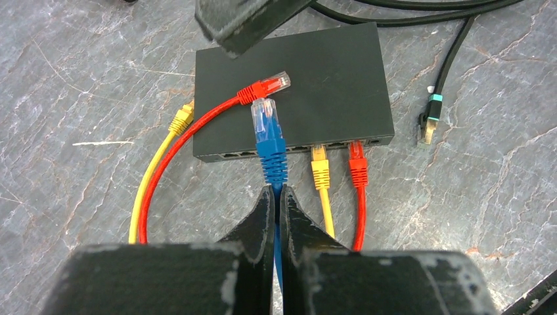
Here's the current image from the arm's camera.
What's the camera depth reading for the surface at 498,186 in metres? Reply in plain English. 0.210 metres or so.
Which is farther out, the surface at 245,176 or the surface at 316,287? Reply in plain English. I'd go with the surface at 245,176.
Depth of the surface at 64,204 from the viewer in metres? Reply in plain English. Looks like 0.270 metres.
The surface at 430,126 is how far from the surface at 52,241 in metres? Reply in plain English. About 0.347 metres apart.
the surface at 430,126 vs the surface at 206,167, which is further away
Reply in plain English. Looks like the surface at 206,167.
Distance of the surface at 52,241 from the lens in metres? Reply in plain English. I'd estimate 0.263 metres.
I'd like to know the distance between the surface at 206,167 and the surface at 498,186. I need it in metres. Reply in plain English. roughly 0.233 metres
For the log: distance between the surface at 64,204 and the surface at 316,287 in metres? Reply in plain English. It's about 0.323 metres.
